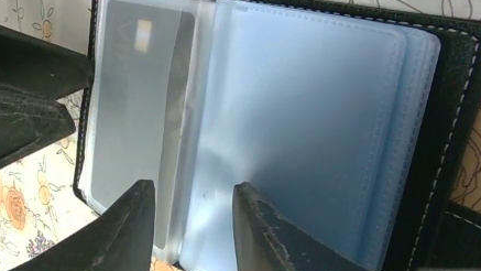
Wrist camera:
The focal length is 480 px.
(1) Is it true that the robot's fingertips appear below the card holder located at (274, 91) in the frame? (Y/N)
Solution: Y
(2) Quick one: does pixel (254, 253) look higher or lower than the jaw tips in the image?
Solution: lower
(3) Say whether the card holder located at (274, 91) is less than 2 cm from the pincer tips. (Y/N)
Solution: N
